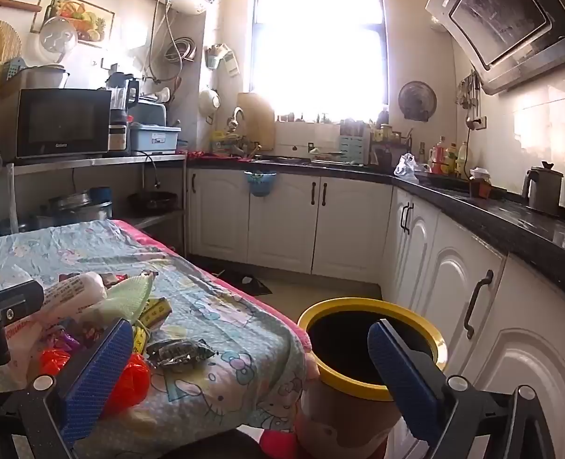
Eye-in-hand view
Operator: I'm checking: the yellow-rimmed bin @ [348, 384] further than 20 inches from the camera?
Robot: No
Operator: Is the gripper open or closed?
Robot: Open
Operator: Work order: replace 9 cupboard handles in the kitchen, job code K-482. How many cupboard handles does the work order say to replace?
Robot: The work order says to replace 9 cupboard handles.
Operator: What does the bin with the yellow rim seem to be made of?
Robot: Plastic
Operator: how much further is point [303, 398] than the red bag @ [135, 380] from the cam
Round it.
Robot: 9 inches
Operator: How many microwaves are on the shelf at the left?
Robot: There is one microwave on the shelf.
